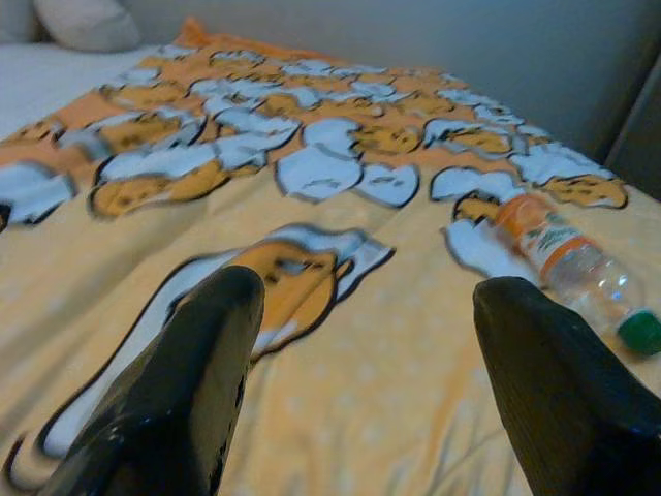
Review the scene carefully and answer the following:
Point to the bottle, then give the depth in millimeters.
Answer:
(575, 271), 339 millimeters

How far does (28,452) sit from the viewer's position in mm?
204

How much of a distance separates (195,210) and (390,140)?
1.123ft

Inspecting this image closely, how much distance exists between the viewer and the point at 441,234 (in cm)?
40.4

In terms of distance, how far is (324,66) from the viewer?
1057mm

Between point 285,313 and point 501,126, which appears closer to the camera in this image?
point 285,313

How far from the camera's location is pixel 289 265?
33.5cm

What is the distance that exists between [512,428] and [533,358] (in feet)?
0.063

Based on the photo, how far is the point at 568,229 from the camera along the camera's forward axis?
0.361 metres

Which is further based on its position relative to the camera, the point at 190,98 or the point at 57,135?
the point at 190,98

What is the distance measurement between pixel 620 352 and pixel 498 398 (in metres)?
0.265

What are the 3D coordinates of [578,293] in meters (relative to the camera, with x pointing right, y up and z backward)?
(0.195, -0.036, -0.330)

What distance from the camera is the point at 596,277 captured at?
12.99 inches

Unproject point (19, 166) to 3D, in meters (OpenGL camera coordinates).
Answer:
(-0.318, 0.083, -0.423)

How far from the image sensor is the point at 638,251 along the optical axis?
1.369 feet

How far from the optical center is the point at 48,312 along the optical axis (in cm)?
27.1

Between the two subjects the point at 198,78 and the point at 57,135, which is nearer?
the point at 57,135

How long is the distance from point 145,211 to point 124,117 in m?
0.308
